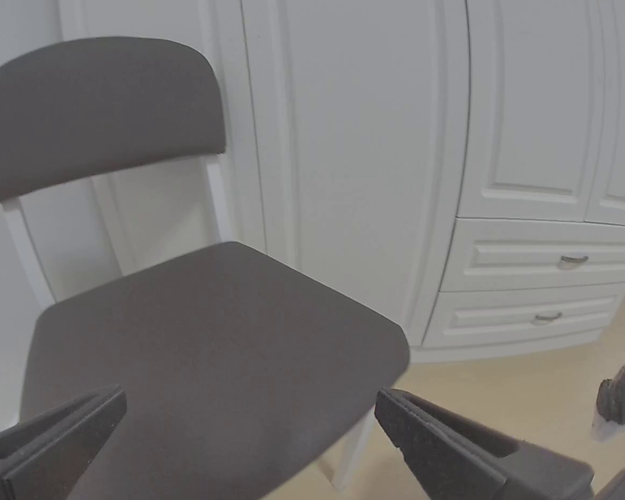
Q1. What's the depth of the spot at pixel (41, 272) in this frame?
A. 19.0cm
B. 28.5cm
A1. B

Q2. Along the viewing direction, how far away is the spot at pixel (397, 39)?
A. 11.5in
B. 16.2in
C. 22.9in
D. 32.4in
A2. B

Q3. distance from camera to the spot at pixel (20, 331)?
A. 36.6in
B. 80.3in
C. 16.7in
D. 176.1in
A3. C

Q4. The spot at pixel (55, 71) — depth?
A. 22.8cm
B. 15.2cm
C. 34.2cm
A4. A

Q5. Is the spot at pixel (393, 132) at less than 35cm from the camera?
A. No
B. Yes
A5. A

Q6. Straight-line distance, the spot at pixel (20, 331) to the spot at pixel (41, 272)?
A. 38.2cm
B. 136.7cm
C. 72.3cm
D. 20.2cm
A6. A

